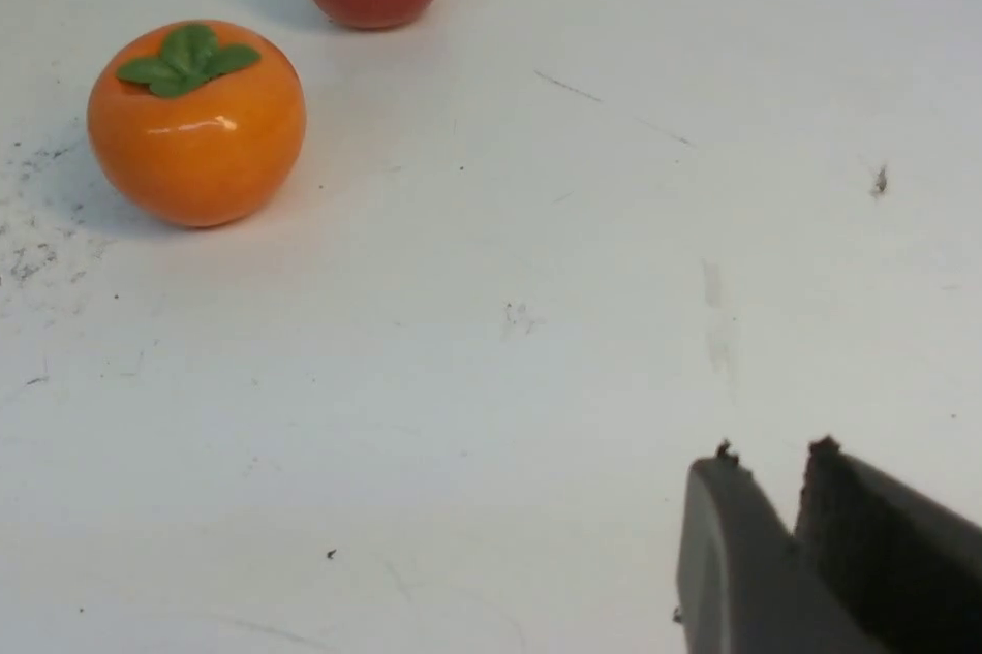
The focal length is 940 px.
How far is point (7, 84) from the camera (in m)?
0.480
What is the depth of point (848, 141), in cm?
37.1
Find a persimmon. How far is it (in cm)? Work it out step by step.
Pixel: (197, 99)
Edge pixels: (110, 61), (285, 178)
Apparent size = sqrt((285 - 110)**2 + (178 - 61)**2) = 211 px
Real size ~ 8.2 cm
Depth = focal length * real size / apparent size = 940 * 8.2 / 211 = 36.5 cm
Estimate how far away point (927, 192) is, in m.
0.344
